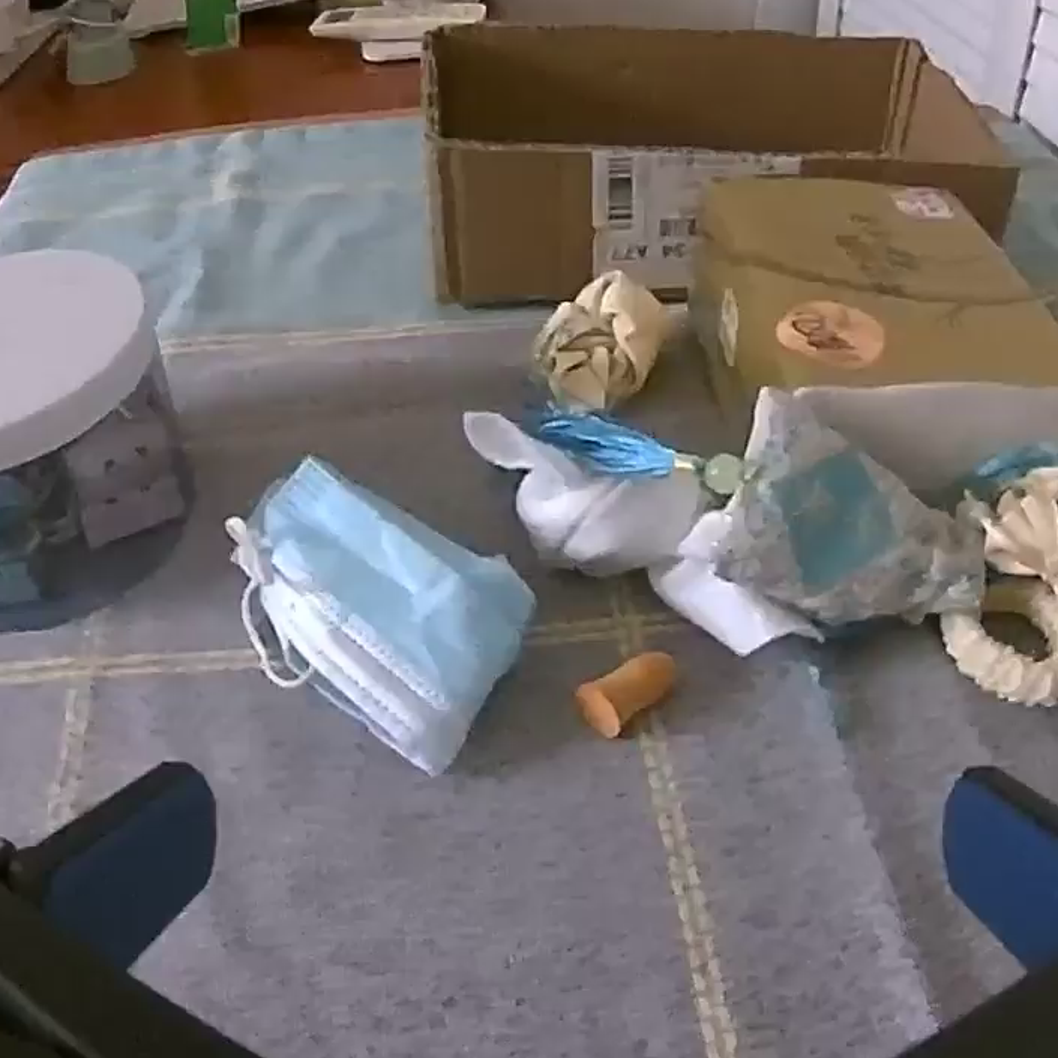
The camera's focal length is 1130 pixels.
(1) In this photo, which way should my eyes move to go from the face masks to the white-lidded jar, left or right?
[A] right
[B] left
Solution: B
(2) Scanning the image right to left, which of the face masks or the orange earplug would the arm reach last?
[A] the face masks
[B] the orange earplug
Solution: A
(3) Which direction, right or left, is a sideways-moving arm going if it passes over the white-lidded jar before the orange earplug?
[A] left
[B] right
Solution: B
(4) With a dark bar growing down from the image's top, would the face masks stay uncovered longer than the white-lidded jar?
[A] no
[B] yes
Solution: B
